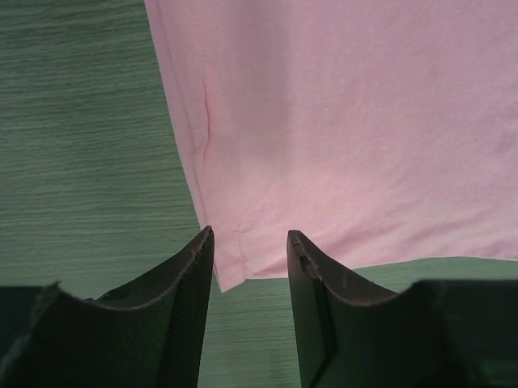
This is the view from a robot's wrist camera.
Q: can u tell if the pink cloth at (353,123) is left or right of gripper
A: right
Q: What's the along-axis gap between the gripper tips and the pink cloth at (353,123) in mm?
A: 65 mm
